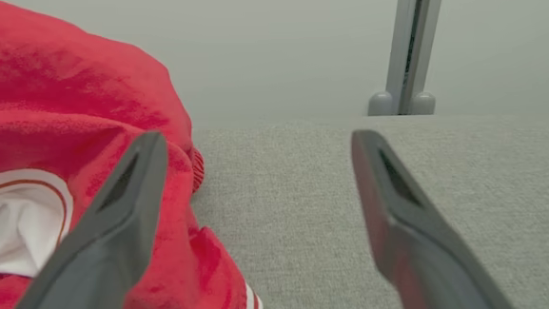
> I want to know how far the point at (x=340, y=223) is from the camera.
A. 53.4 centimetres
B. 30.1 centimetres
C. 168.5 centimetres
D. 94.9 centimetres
B
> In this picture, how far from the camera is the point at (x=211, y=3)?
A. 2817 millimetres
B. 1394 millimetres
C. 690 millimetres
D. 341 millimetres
C
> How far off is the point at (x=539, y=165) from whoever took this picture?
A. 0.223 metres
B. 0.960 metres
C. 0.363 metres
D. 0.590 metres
C
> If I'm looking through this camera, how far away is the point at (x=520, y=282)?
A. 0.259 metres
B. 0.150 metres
A
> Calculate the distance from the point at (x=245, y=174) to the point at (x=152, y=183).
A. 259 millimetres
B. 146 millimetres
A
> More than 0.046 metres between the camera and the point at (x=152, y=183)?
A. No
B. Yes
B
